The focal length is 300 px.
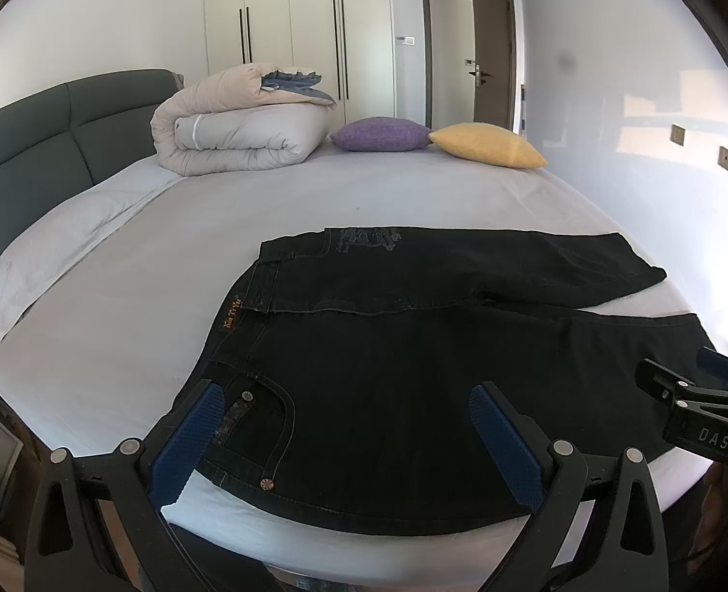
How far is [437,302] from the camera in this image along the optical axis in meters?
0.34

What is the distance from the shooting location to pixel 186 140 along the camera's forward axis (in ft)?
2.99

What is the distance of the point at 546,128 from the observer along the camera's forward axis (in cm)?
189.7

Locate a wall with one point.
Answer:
[622,106]

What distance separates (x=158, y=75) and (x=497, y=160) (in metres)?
1.80

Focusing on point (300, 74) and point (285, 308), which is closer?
point (285, 308)

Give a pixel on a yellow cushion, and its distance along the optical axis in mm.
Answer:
(489, 145), 889 mm

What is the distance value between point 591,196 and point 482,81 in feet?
4.56

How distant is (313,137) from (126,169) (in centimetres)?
85.9

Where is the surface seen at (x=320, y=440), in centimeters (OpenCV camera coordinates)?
(-3.3, 11.2, 21.3)

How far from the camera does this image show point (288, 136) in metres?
0.92

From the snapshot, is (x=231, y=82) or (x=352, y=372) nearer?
(x=352, y=372)

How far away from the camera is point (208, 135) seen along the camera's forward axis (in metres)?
0.90

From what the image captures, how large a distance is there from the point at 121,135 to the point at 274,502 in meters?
1.56

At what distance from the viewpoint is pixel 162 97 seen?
1.11m

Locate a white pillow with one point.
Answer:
[51,256]

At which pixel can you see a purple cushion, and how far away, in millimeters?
[380,134], 1004 millimeters

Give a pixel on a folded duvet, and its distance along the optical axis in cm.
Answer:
(240, 126), 88.3 cm

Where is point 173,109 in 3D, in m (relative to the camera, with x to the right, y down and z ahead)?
(-0.755, -0.761, 0.861)

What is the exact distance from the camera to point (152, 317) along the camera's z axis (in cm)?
35.3

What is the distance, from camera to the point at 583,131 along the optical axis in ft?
4.76

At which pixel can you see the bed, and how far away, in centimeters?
(162, 285), 41.2 centimeters

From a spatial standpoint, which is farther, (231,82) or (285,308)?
(231,82)
